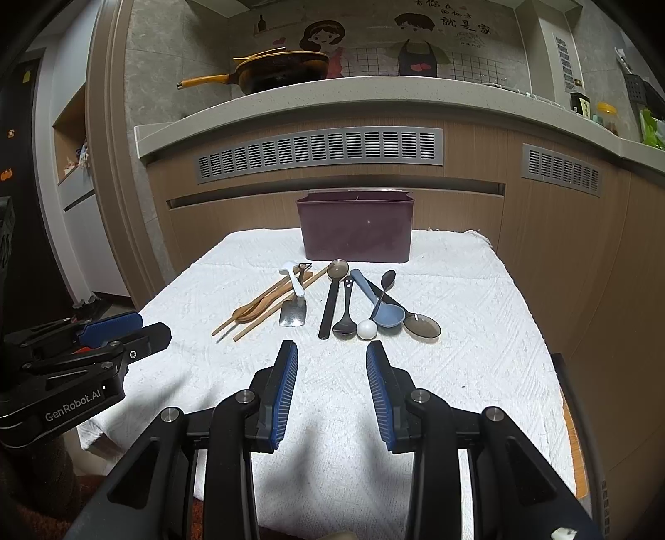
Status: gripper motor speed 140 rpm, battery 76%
(1) Of the yellow-handled pan at pixel (274, 71) and pixel (341, 353), which lies nearer to the camera?
Solution: The nearer one is pixel (341, 353).
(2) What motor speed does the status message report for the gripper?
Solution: The reported gripper motor speed is 140 rpm.
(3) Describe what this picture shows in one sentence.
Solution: Robot grippers face a table covered with a white cloth in a kitchen, where assorted utensils lie in front of a box.
(4) Length of the straight line joining the kitchen counter at pixel (373, 93) and pixel (326, 495)? Measure in centimeters.
Solution: That's roughly 57.4 centimetres.
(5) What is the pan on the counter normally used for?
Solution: It is normally used for cooking food on a stove.
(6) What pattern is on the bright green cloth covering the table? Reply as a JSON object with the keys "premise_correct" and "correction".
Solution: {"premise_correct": false, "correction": "The cloth covering the table is white, not bright green."}
